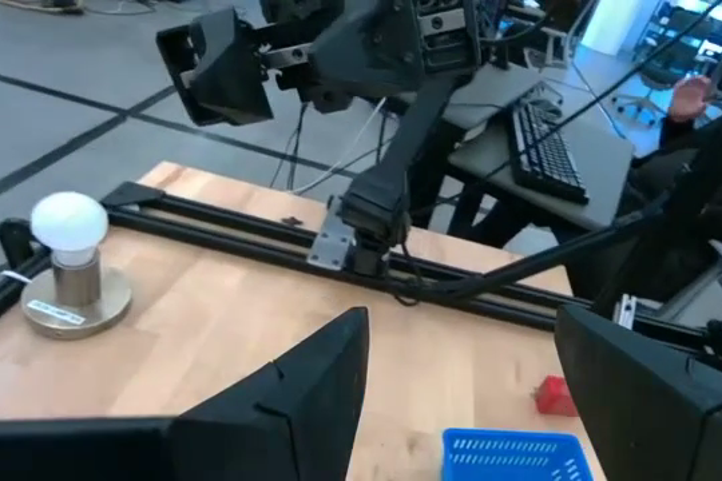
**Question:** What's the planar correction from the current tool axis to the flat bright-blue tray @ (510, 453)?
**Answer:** Translate 0.084 meters to the right and 0.311 meters down.

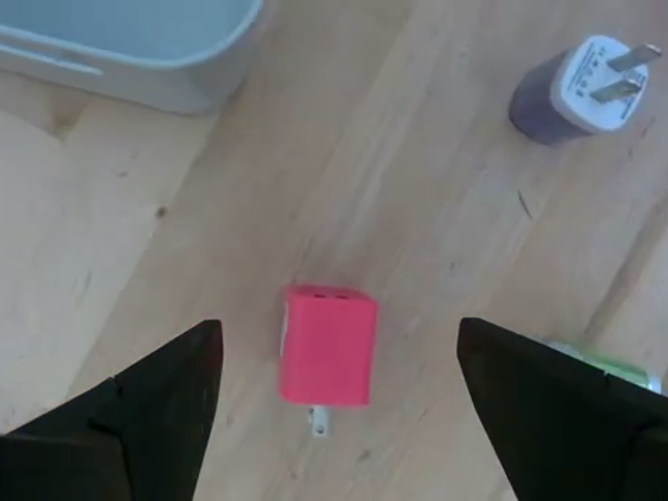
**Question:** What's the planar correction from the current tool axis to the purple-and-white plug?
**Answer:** Translate 0.091 meters to the right and 0.057 meters up.

